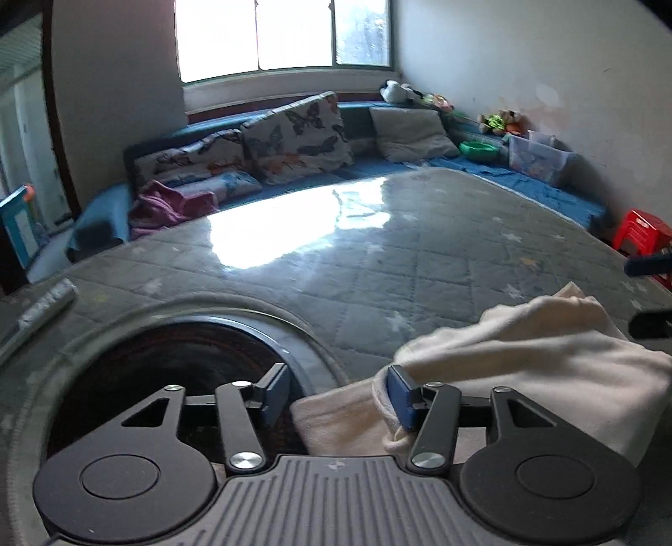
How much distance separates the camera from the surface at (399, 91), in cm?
around 181.6 cm
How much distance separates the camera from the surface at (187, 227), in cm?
around 38.7 cm
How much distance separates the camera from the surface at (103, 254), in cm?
around 34.9 cm
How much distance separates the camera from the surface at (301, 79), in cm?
around 200.2 cm
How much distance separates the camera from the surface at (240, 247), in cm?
around 33.2 cm
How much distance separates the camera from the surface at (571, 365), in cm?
around 16.7 cm
